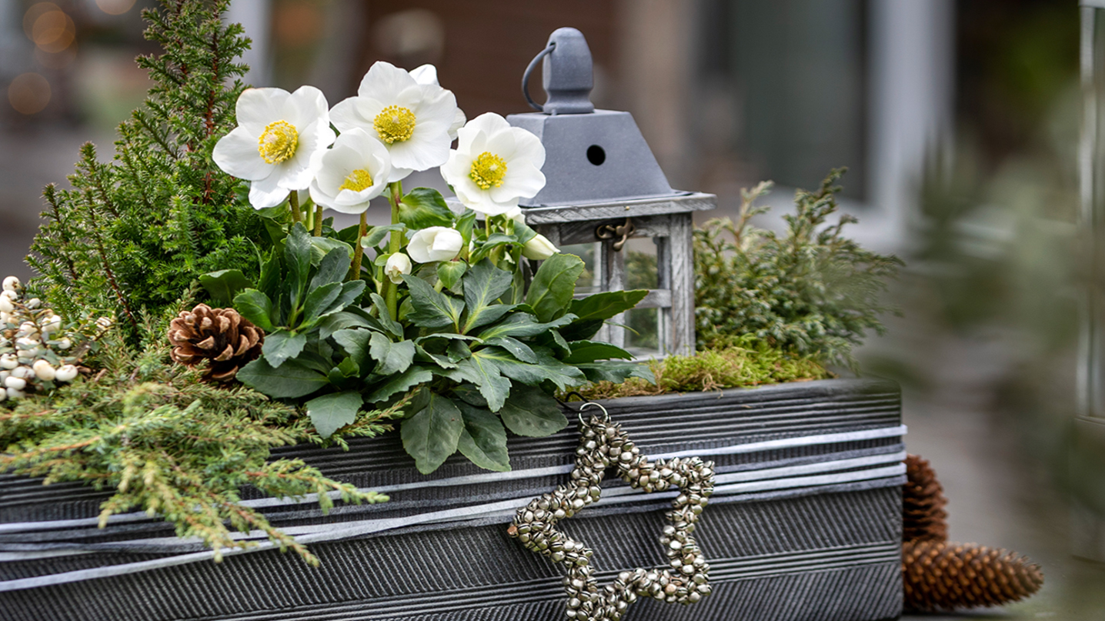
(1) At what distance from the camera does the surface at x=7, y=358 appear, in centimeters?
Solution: It's roughly 118.5 centimeters from the lens.
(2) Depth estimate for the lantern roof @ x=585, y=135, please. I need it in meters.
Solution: I'd say 1.323 meters.
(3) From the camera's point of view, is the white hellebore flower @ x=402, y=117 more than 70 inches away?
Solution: No.
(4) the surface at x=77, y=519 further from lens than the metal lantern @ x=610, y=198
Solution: No.
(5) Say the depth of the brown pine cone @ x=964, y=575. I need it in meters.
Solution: It's 1.395 meters away.
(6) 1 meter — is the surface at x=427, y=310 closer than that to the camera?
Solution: No.
